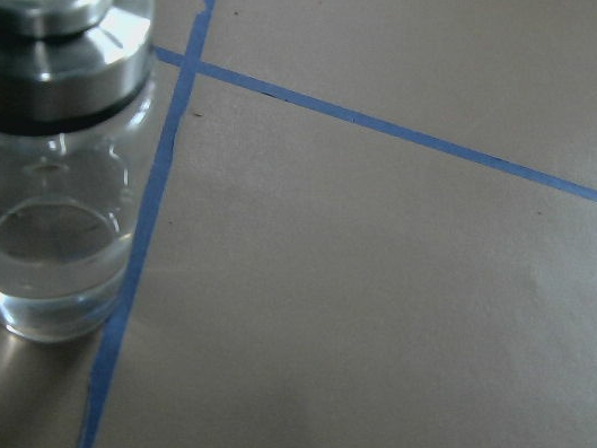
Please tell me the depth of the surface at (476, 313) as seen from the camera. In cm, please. 32.2cm or so.
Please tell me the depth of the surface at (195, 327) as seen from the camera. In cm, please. 25.5cm or so.
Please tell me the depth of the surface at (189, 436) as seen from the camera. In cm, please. 23.4cm or so.
